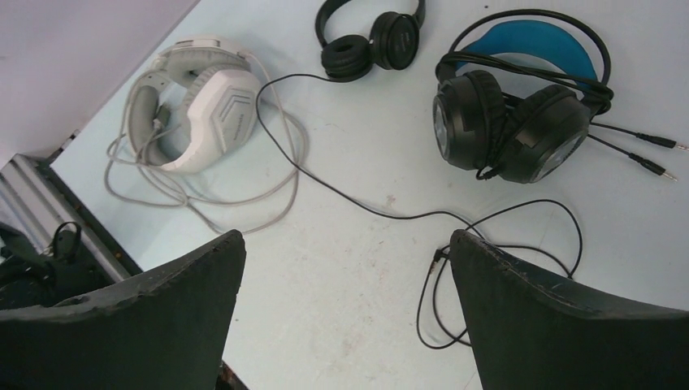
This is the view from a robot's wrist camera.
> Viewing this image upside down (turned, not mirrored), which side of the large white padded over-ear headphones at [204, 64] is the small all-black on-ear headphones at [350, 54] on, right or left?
Left
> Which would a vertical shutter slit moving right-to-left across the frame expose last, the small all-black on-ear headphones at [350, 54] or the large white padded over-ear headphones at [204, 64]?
The large white padded over-ear headphones
